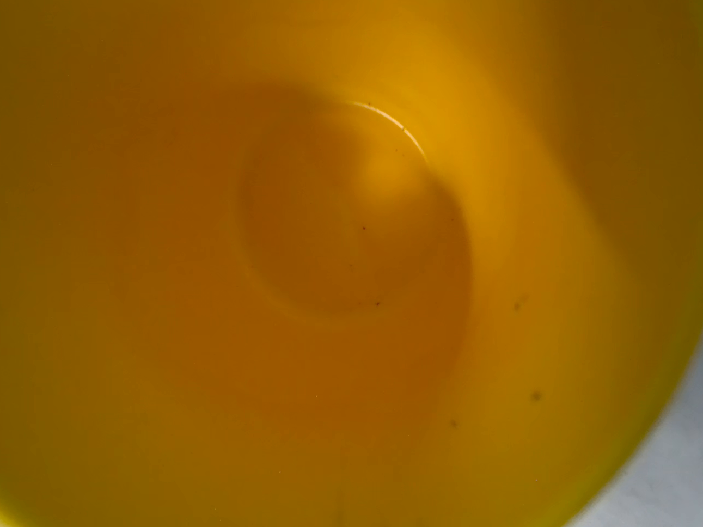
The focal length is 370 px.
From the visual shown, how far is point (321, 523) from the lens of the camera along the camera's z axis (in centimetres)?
5.3

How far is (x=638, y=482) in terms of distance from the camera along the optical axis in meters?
0.13

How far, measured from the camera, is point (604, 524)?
131 mm

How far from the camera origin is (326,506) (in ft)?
0.18
